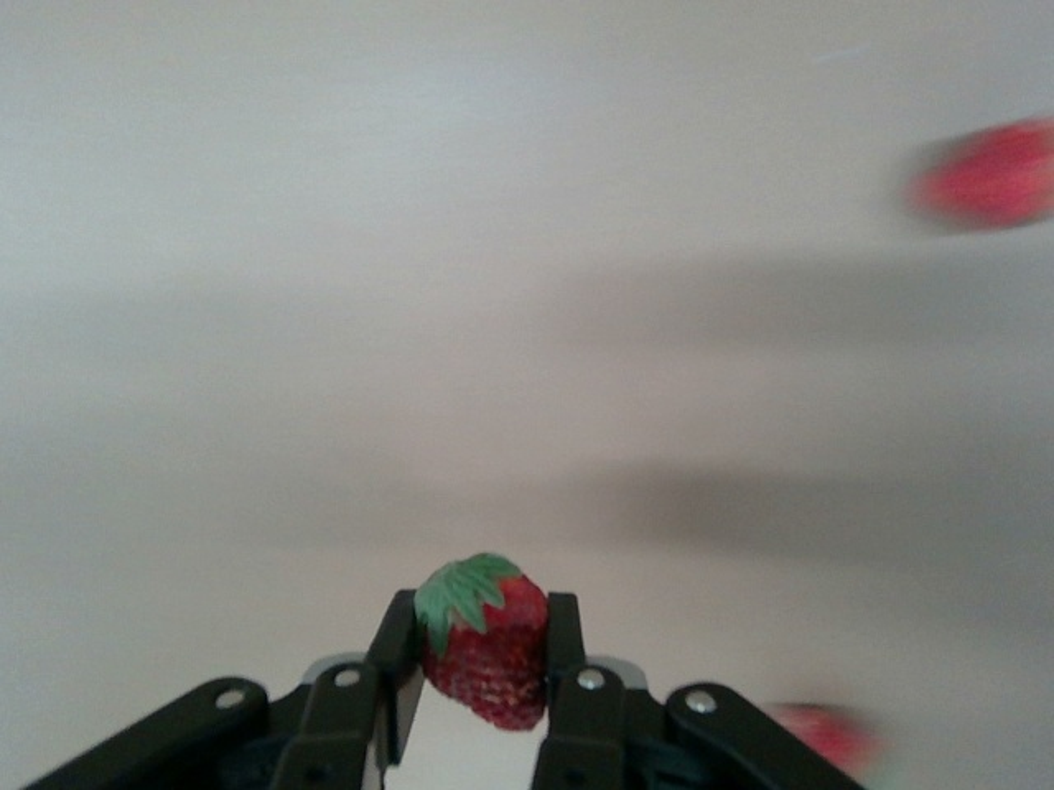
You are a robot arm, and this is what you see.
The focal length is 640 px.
Side to side, the width of the strawberry at column 489, row 654 is about 1.0 inches.
Along the camera's viewing axis, the strawberry at column 489, row 654 is 5.2 inches out.
